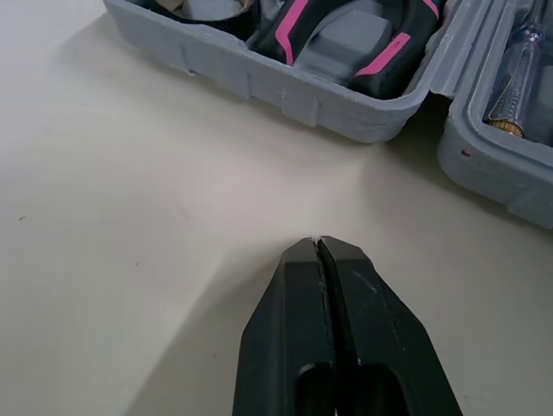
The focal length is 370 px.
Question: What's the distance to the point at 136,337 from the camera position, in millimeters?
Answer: It's 87 millimeters away.

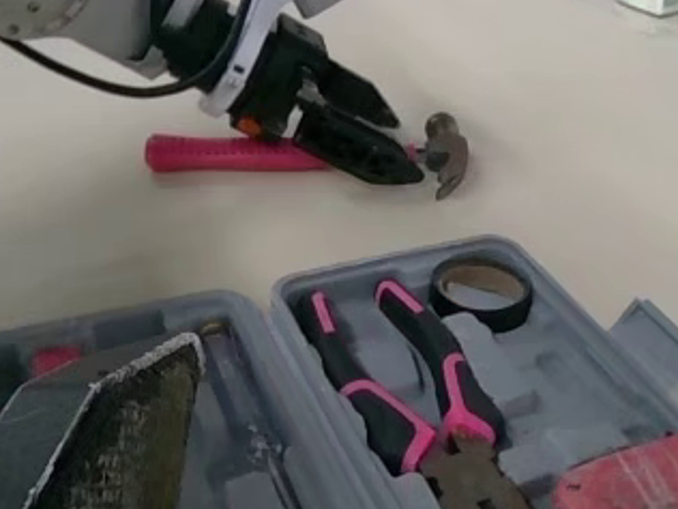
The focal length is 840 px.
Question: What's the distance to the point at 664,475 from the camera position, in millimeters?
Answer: It's 268 millimeters away.

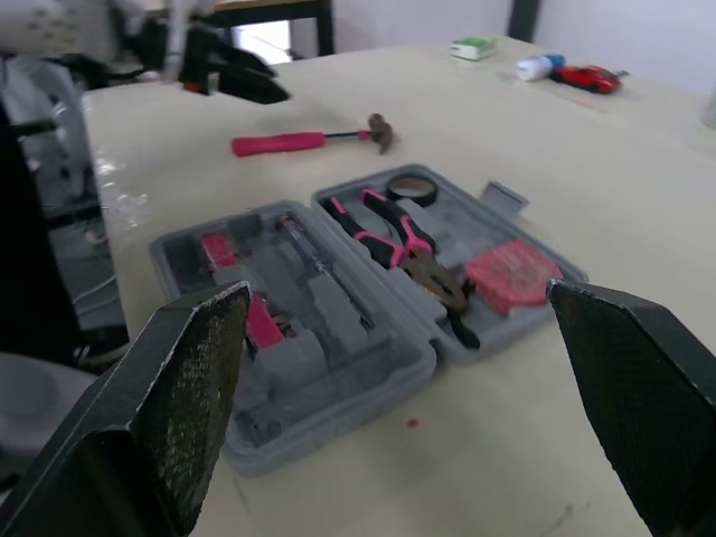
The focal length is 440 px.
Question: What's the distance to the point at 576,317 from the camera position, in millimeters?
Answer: It's 90 millimeters away.

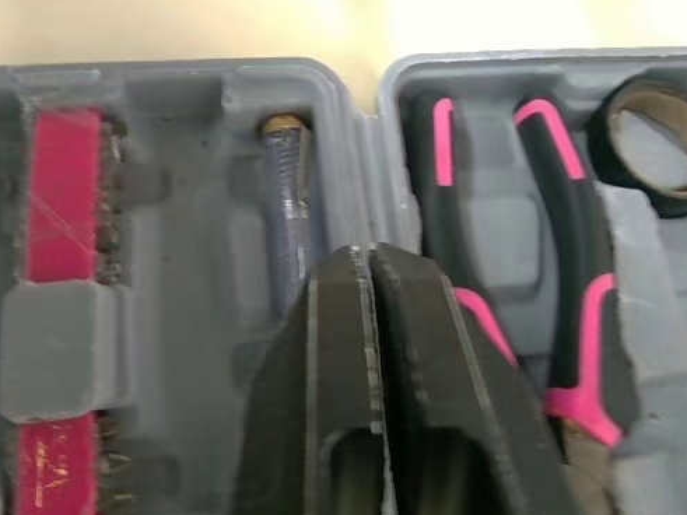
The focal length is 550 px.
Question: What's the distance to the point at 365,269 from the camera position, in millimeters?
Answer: It's 84 millimeters away.

